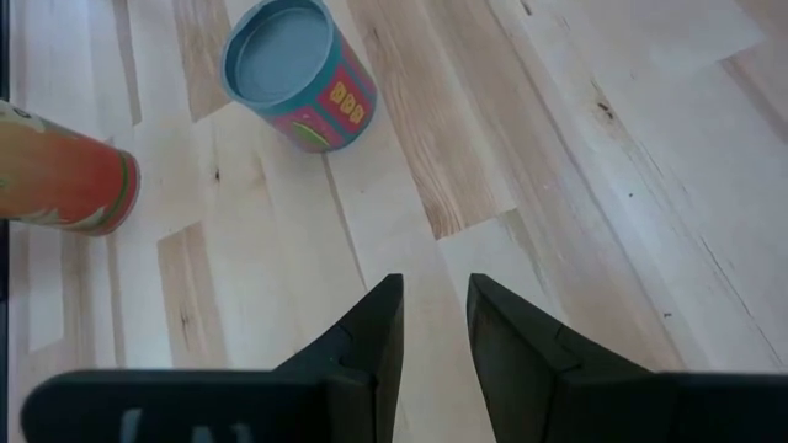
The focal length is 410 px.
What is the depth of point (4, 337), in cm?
29.0
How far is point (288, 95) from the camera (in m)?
0.189
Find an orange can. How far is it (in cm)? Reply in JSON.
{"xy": [68, 179], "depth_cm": 24.0}
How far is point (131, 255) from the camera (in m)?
0.270
